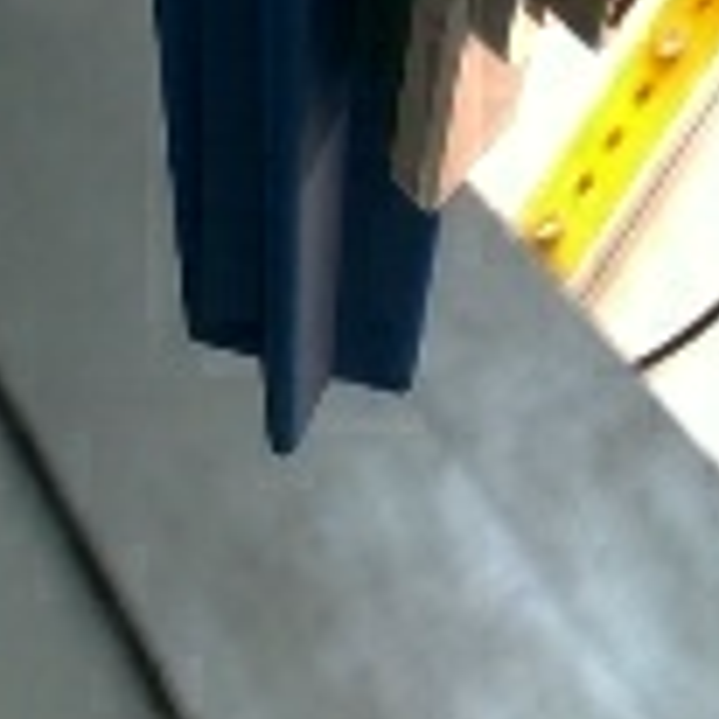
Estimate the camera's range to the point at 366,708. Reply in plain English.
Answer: Its depth is about 355 mm.
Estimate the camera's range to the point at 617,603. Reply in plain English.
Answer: Its depth is about 384 mm.
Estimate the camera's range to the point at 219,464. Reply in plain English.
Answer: Its depth is about 387 mm.
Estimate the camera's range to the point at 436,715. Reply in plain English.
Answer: Its depth is about 357 mm.
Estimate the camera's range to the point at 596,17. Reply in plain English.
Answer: Its depth is about 109 mm.
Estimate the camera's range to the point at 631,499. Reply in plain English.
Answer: Its depth is about 404 mm.
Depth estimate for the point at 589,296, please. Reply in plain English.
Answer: Approximately 535 mm.
